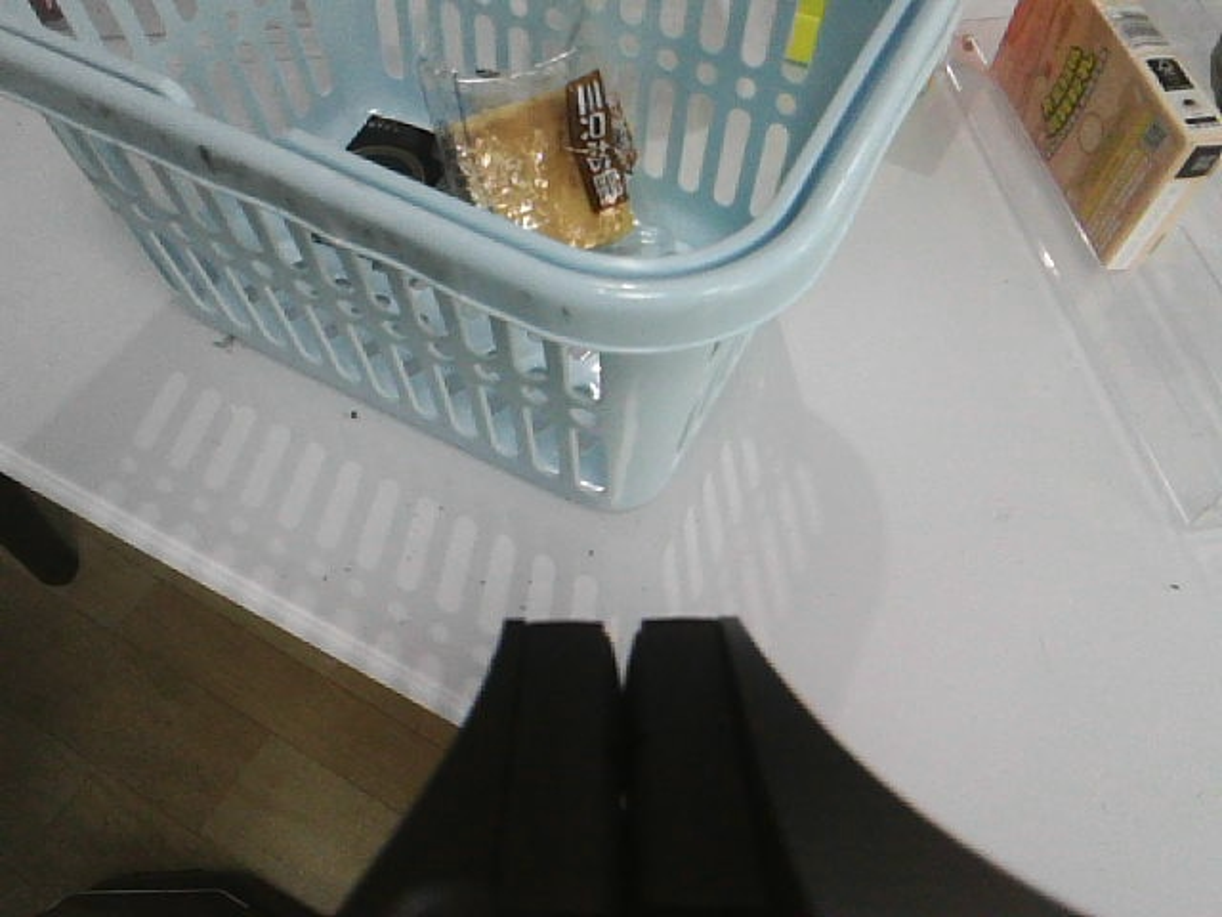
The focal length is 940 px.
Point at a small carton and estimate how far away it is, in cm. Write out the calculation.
Pixel: (1117, 119)
Endpoints: (1040, 154), (1184, 71)
Size in pixels = √((1184 - 1040)² + (154 - 71)²) = 166 px
Physical size ≈ 8.3 cm
Depth = focal length × physical size / size in pixels = 940 × 8.3 / 166 = 47.0 cm
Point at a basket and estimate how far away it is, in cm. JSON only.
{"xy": [524, 363], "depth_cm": 31.4}
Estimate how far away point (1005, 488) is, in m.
0.413
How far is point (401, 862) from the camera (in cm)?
7.3
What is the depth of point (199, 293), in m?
0.412
